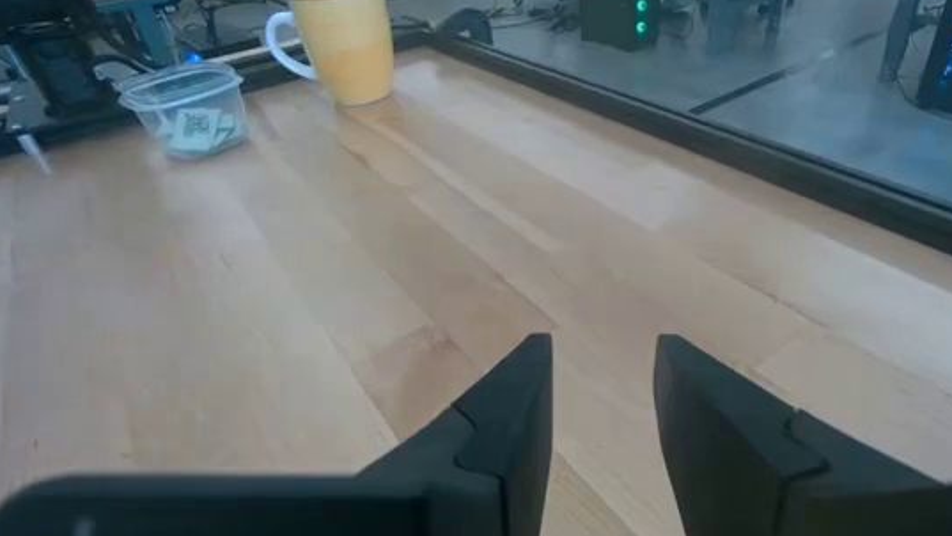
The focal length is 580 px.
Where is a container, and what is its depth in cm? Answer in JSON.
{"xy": [185, 98], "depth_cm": 46.6}
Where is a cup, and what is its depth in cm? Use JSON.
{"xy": [339, 9], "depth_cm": 51.1}
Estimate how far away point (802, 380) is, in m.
0.255
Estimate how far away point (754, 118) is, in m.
2.613
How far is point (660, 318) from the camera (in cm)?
29.4
